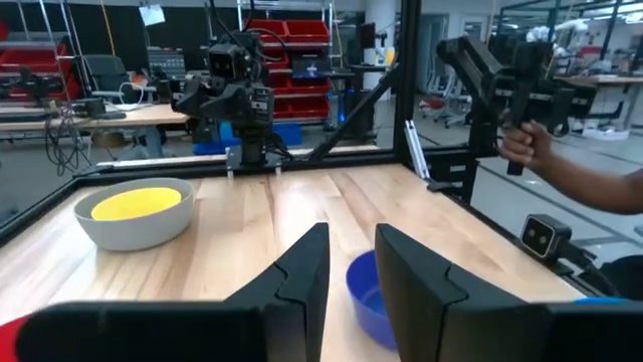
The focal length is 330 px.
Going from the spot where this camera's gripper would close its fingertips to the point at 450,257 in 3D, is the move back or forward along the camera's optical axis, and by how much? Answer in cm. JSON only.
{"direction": "forward", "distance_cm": 33.0}

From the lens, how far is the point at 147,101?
2571mm

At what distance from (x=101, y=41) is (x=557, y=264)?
14.044ft

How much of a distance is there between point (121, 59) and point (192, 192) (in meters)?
3.767

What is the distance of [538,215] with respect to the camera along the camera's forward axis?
0.437 meters

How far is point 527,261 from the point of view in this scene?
1.416 ft

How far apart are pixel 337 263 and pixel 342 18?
4.374 meters

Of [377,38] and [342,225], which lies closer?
[342,225]

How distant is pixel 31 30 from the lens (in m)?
3.147

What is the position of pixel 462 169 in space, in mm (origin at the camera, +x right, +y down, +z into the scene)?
(365, -39, 857)

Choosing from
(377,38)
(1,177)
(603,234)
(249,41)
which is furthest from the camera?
(377,38)

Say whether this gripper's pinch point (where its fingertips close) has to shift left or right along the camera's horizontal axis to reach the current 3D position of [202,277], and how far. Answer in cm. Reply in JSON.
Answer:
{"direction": "left", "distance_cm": 15.8}

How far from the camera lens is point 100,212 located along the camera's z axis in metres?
0.478

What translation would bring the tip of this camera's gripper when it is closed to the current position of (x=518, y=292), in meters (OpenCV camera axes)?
(0.217, 0.107, 0.267)

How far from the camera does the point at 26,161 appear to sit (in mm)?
3477

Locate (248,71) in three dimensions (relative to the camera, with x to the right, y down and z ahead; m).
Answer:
(-0.126, -0.186, 0.539)

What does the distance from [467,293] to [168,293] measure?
376mm

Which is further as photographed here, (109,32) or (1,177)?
(109,32)

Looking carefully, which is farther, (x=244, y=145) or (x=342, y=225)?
(x=244, y=145)

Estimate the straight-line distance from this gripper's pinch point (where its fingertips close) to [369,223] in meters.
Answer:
0.429

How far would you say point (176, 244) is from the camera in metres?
0.463

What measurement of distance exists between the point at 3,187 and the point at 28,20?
5.363ft

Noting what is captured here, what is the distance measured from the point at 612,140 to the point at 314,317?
608.8cm

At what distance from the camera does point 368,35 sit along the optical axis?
162.12 inches

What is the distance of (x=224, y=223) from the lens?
529 millimetres

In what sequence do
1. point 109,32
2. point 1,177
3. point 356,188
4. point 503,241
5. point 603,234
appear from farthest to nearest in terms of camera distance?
1. point 109,32
2. point 1,177
3. point 603,234
4. point 356,188
5. point 503,241

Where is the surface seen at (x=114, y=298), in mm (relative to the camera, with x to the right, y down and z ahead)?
(-232, 125, 355)
